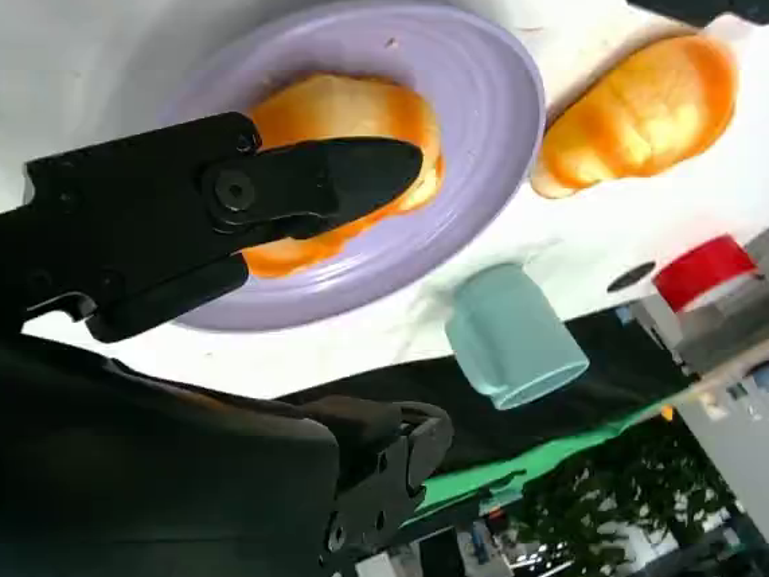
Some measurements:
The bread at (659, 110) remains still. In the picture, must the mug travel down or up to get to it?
up
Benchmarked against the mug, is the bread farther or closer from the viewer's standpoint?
closer
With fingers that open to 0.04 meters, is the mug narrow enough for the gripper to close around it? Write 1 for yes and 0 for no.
0
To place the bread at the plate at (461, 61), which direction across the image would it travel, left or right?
left
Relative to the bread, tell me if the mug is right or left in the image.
left
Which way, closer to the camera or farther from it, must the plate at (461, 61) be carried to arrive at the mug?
farther
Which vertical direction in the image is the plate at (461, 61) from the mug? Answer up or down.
up
